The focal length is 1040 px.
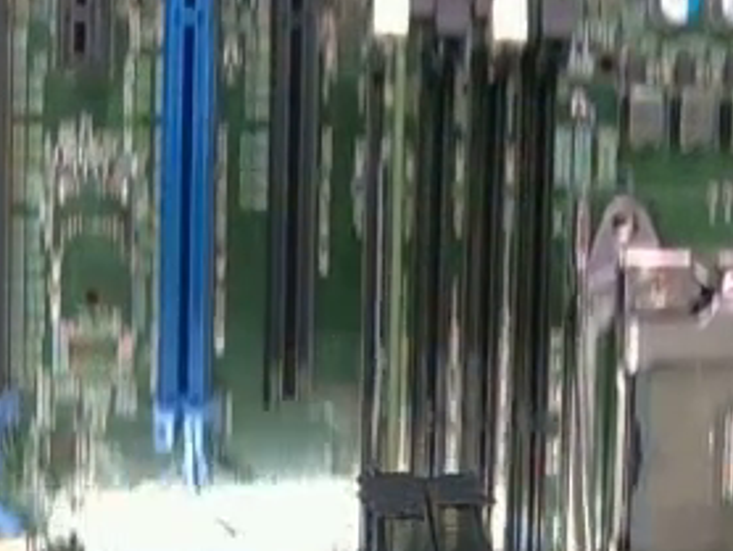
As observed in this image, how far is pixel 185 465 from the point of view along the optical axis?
0.21m

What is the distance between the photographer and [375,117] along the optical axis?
0.21 m

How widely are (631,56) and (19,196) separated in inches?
5.03

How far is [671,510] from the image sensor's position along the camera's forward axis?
219mm

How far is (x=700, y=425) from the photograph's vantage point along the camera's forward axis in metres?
0.22

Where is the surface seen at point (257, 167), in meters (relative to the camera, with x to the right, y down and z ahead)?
(-0.022, -0.022, 0.210)

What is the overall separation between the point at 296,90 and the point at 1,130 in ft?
0.20

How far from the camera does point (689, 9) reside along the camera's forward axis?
0.660 ft

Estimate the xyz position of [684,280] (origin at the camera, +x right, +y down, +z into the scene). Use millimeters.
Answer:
(65, 1, 211)

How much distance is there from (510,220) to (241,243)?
5.5 centimetres

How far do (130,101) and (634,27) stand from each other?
0.10m

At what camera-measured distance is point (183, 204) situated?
20.6 cm

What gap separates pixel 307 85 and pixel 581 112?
0.06 meters

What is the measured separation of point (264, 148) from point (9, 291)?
59 millimetres

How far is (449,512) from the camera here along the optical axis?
0.14m

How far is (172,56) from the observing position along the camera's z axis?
0.20 m

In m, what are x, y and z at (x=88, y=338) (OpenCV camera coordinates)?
(-0.056, 0.013, 0.213)

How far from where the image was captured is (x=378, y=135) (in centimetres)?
20.9
